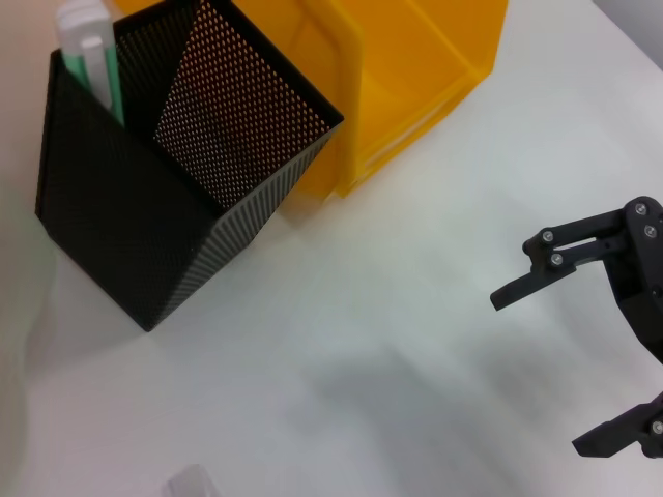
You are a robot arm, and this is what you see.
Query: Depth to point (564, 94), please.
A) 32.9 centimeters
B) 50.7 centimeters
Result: B
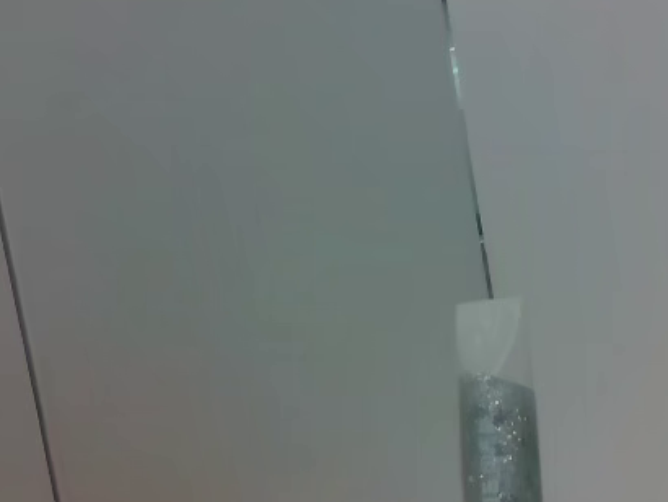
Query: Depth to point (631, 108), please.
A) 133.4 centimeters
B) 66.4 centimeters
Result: B
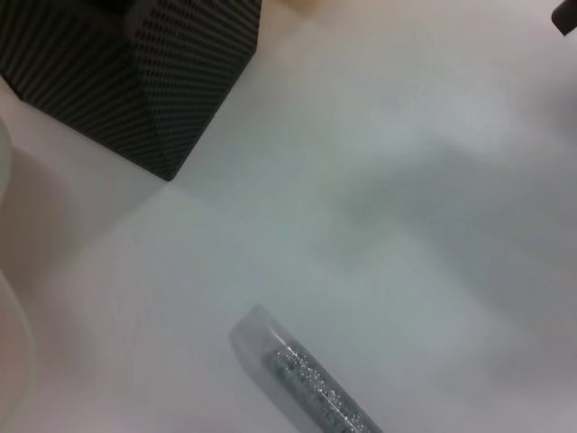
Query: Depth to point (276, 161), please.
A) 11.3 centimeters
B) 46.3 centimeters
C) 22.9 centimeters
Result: C
